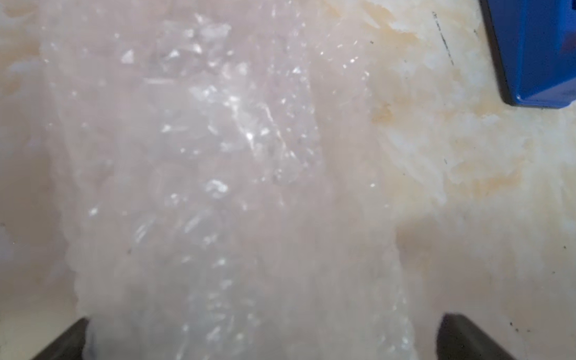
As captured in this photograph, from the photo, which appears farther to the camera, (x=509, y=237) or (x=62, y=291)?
(x=509, y=237)

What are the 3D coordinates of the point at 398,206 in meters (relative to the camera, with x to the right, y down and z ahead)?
(0.067, 0.014, 0.224)

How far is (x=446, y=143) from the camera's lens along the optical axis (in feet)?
0.807

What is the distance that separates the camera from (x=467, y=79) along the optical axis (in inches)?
10.37

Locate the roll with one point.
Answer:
[224,178]

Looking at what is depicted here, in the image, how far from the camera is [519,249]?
255mm

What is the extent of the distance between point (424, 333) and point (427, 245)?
4.6cm

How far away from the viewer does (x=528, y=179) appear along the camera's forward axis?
0.270 metres

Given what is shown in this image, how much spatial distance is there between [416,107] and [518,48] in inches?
3.74

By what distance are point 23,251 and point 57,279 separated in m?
0.018

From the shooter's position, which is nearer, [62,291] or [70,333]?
[70,333]

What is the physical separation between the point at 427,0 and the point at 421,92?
7.4 cm

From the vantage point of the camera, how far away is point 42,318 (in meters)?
0.149

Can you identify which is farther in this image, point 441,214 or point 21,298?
point 441,214

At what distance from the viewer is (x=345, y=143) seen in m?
0.216

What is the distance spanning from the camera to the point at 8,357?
0.143m

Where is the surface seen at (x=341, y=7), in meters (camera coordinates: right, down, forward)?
(0.037, -0.111, 0.231)

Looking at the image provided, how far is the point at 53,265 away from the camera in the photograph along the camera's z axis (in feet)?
0.500
